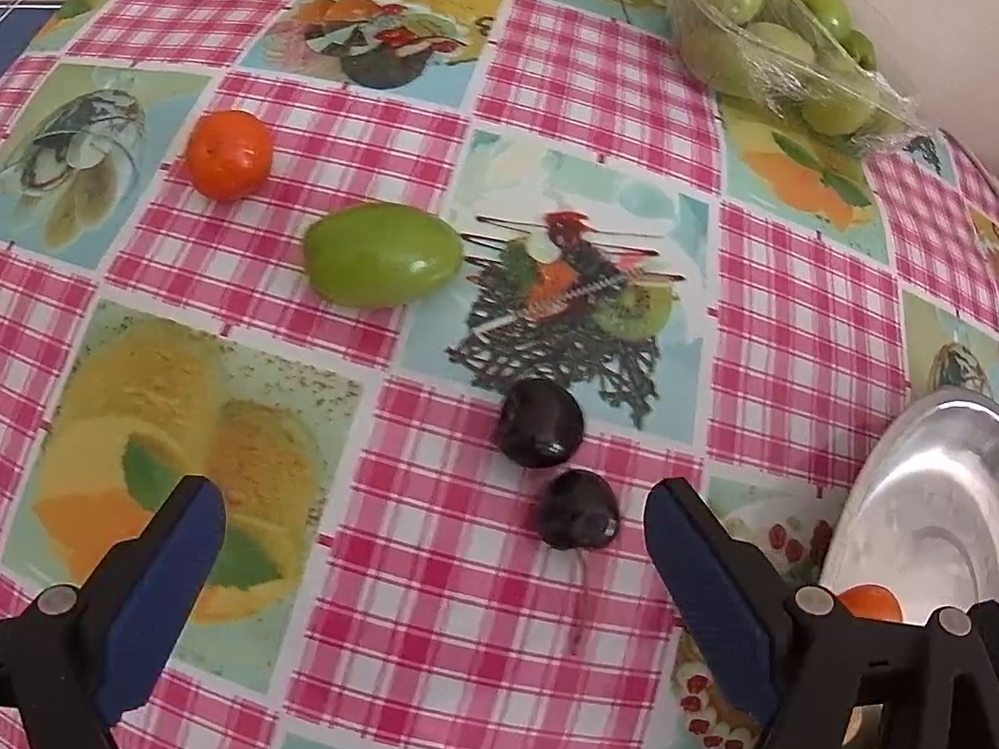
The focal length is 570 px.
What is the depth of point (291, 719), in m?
0.149
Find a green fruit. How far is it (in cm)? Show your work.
Pixel: (384, 255)
Opposite edges: (303, 255), (463, 255)
Span in pixels = 463 - 303 = 160 px
Actual span ≈ 5.5 cm
Distance from the camera = focal length × actual span / span in pixels = 570 × 5.5 / 160 = 19.6 cm
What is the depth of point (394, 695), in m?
0.155
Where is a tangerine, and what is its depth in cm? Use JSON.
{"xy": [229, 154], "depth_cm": 20.2}
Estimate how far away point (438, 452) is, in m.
0.191
